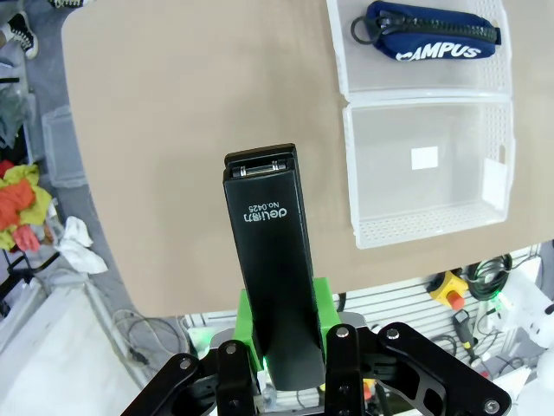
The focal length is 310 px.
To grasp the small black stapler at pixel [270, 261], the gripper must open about 2.7 cm.
